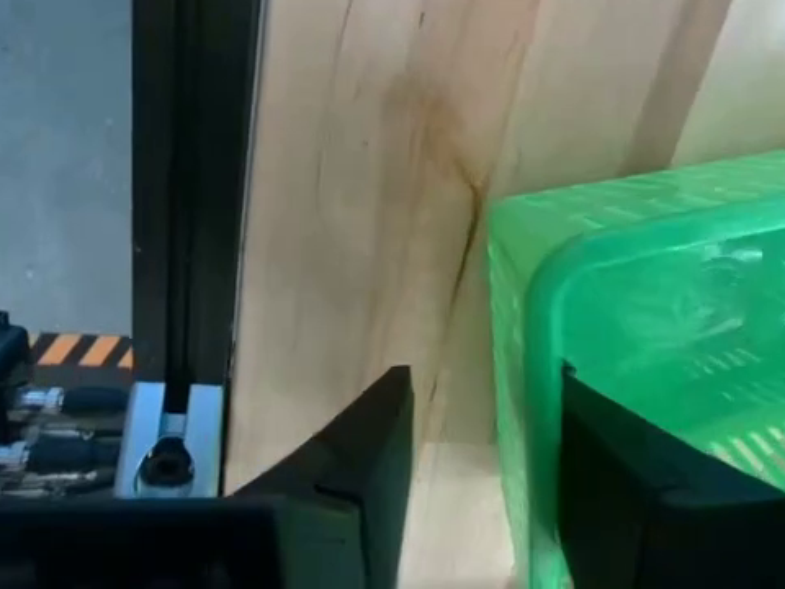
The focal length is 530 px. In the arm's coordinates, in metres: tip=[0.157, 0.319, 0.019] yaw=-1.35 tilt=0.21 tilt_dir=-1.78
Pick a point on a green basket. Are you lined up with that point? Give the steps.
Green basket: pixel (712, 328)
Spot straight below the gripper: (445, 325)
Gap right in the image ≈ 0.077 m
Gap up in the image ≈ -0.008 m
Image right, in the arm's axes = (cos(yaw), sin(yaw)) = (cos(-1.35), sin(-1.35)) = (0.219, -0.976)
Image up, in the arm's axes = (-sin(yaw), cos(yaw)) = (0.976, 0.219)
Move = gap right · image right + gap up · image up = 0.077 · (0.219, -0.976) + (-0.008) · (0.976, 0.219) = (0.009, -0.077) m
New position = tip + move = (0.157, 0.319) + (0.009, -0.077) = (0.166, 0.242) m
Distance to move = √(0.009² + (-0.077)²) = 0.078 m
Lined up (within 0.02 m)? 0.078 ≥ 0.02, so no
